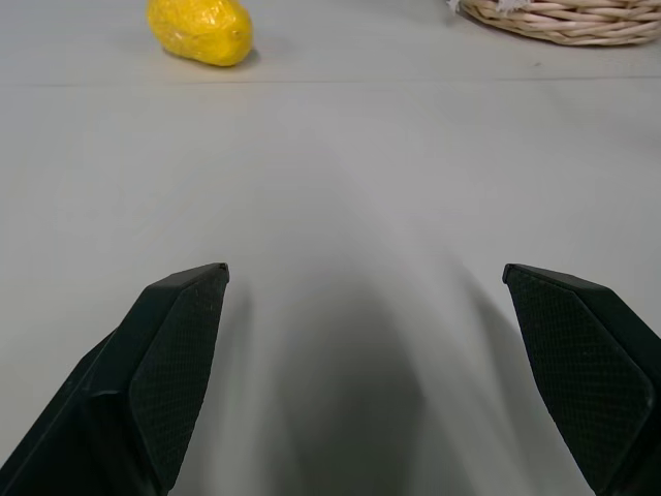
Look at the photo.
In this image, is pixel column 151, row 470 over 100mm away from the camera? Return a boolean.
Answer:
False
Please report how much more distance separates the camera from pixel column 306, row 308 than from pixel column 623, row 415. [millimeters] A rough figure will do. Tell me briefly.
Answer:
Depth difference is 72mm.
Out of pixel column 240, row 59 and pixel column 423, row 421, which one is the farther away? Tell me briefly.
Answer:
pixel column 240, row 59
Camera distance of pixel column 575, row 429, in millimeters? A rough figure will do. Tell me briefly.
Answer:
Roughly 73mm from the viewpoint.
Can you measure pixel column 623, row 415 to pixel column 652, row 425, in millimeters? A rough figure will do. Tell me briefly.
Answer:
Somewhere around 5mm.
Give the depth of pixel column 652, row 425 relative to the camera. [millimeters] A rough figure will do. Tell me briefly.
Answer:
57mm or so.
What is the direct line distance between pixel column 575, row 429 and pixel column 423, row 421, in millimeters? A rough figure will do. Tell me briefly.
Answer:
44mm
